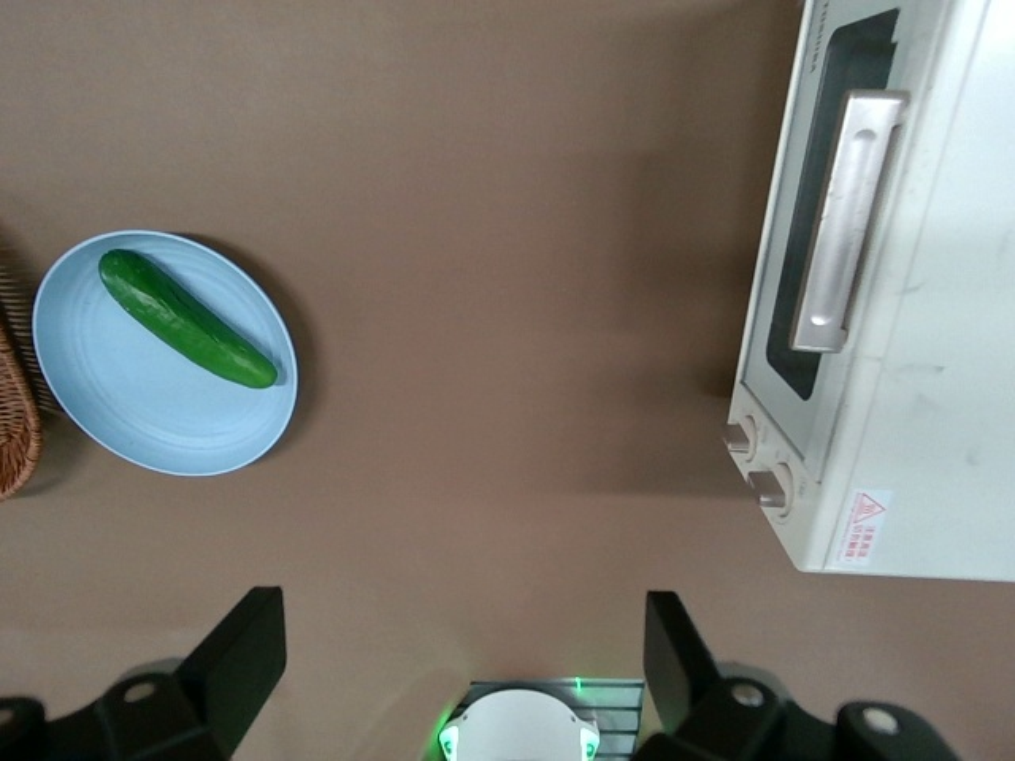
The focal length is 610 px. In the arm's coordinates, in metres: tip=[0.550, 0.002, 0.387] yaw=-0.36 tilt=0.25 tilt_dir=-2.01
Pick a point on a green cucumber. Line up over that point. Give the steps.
Green cucumber: pixel (187, 317)
Going straight down, the gripper lands at: (512, 275)
Offset right in the image ≈ -0.263 m
Offset up in the image ≈ -0.021 m
Image right, in the arm's axes = (cos(yaw), sin(yaw)) = (cos(-0.36), sin(-0.36)) = (0.936, -0.352)
Image up, in the arm's axes = (-sin(yaw), cos(yaw)) = (0.352, 0.936)
Move = offset right × image right + offset up × image up = -0.263 × (0.936, -0.352) + (-0.021) × (0.352, 0.936) = (-0.254, 0.073) m
New position = tip + move = (0.550, 0.002) + (-0.254, 0.073) = (0.296, 0.075) m
Distance to move = √((-0.254)² + 0.073²) = 0.264 m
Lined up before the move (within 0.02 m)? 0.264 ≥ 0.02, so no
